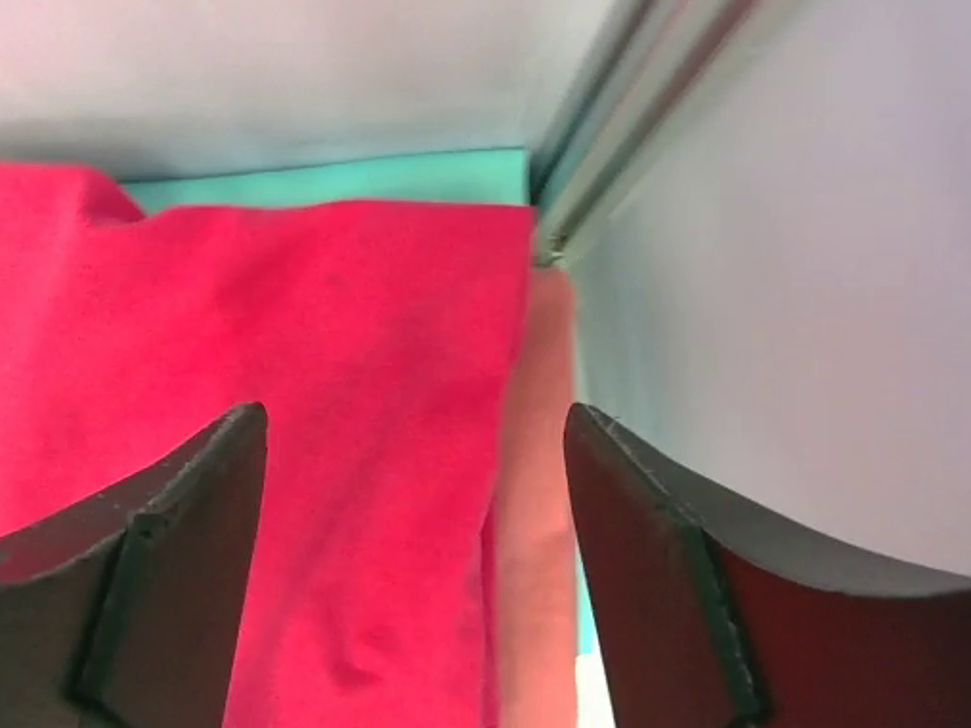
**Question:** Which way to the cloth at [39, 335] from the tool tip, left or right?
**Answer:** Left!

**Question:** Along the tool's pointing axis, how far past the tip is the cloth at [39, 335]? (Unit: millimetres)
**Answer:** 59 millimetres forward.

